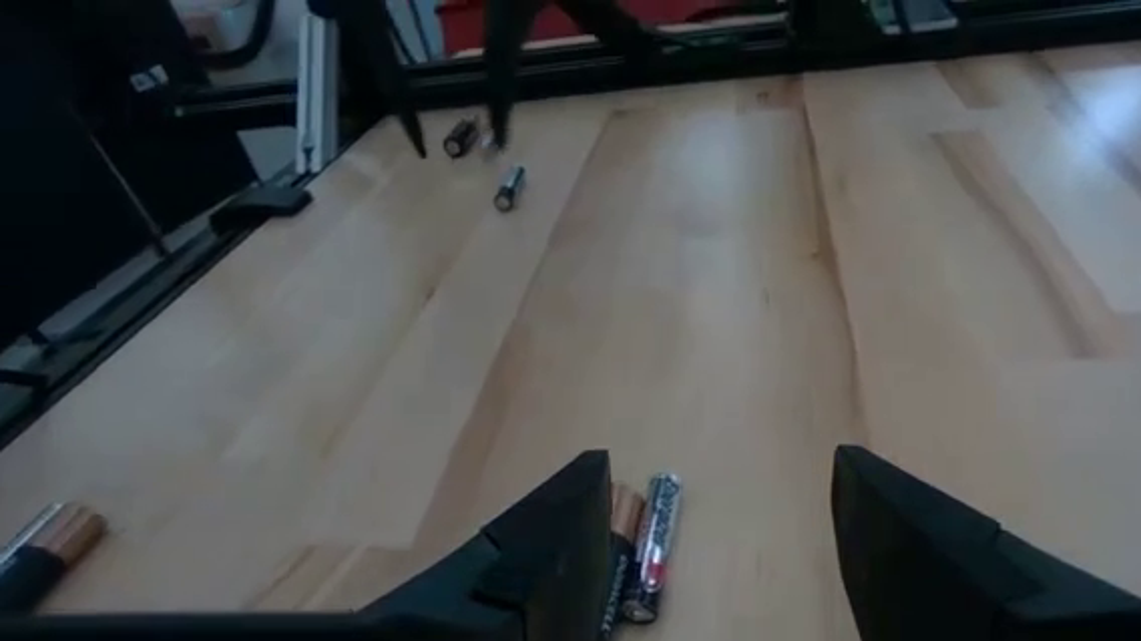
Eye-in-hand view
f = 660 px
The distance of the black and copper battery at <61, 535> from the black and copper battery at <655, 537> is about 18.9 cm.
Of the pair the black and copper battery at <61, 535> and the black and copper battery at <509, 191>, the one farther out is the black and copper battery at <509, 191>.
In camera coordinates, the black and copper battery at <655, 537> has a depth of 17.6 cm.
